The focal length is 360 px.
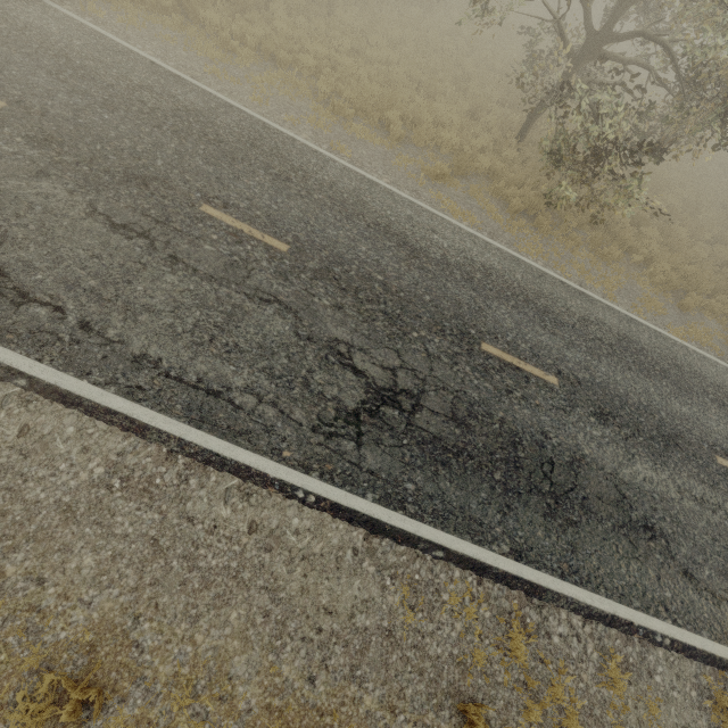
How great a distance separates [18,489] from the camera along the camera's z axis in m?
3.97

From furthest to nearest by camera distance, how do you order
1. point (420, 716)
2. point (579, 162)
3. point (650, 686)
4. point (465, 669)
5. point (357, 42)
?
point (357, 42)
point (579, 162)
point (650, 686)
point (465, 669)
point (420, 716)

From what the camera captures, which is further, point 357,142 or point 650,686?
point 357,142

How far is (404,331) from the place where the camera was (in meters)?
6.59

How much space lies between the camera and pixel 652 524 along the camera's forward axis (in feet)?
21.0

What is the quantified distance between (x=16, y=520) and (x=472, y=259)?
28.7 feet

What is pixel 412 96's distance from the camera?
12062 mm

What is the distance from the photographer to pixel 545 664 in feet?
16.1

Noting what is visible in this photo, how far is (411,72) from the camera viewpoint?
1275 centimetres

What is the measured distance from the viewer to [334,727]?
12.8 ft

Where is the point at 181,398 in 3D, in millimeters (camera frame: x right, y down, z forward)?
(-2420, 460, 4824)

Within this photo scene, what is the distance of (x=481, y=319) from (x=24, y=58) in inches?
391

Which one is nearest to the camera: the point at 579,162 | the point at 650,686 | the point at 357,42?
the point at 650,686

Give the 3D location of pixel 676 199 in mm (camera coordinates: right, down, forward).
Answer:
(13511, -7112, 15750)

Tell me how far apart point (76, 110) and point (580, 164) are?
11466mm

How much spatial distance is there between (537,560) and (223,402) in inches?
202

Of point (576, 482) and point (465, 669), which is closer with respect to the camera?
point (465, 669)

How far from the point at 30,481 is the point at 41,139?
558cm

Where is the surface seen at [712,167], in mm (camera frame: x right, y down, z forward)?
(20294, -11421, 21188)

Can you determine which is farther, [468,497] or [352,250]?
[352,250]

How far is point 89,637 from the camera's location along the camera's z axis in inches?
142

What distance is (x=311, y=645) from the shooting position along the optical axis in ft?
13.7

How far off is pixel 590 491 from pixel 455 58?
17.0m
